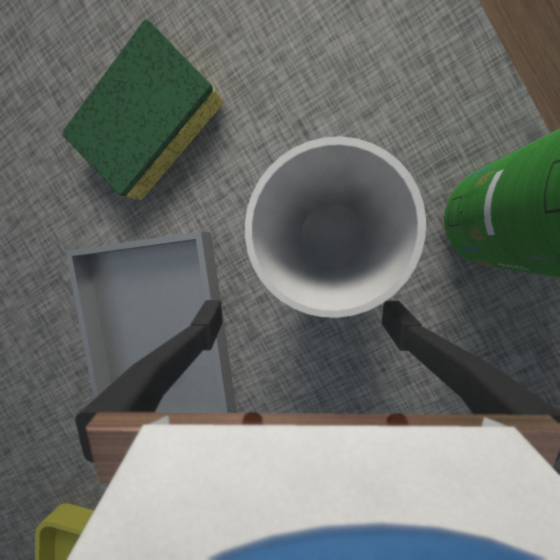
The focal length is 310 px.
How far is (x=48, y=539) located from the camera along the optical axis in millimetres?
291

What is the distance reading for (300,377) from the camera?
243 millimetres

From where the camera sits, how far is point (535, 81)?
2.677 feet

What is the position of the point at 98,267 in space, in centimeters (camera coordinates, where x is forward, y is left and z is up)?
(25.8, 15.0, 1.0)

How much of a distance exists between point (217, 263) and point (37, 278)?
0.543 ft

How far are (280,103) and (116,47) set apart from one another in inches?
5.32

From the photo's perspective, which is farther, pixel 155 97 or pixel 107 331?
pixel 107 331

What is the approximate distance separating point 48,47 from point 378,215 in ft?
0.945

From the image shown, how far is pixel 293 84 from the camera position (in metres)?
0.219

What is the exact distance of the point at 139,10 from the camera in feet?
0.758

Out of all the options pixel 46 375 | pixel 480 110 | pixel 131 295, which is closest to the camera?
pixel 480 110

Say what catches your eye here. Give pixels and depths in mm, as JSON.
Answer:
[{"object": "tray", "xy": [150, 313], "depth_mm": 255}, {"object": "sponge", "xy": [142, 113], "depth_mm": 213}, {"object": "cup", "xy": [335, 227], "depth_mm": 222}]

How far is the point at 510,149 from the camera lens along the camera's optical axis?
0.662 ft

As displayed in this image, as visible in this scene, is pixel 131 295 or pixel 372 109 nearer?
pixel 372 109

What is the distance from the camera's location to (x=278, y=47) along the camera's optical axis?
21.8 centimetres

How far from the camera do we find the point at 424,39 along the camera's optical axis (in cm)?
20.3

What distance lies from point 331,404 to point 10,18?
0.396m

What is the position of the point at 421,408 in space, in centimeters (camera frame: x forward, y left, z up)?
(23.0, -10.4, -9.5)
